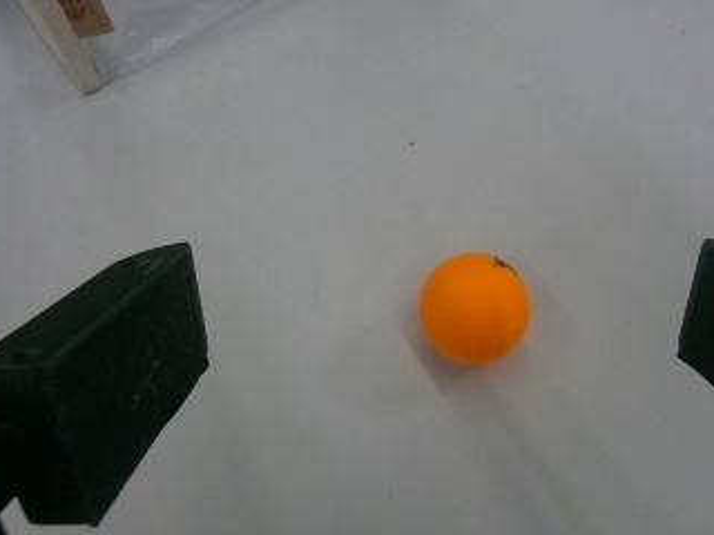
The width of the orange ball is 3.8 cm.
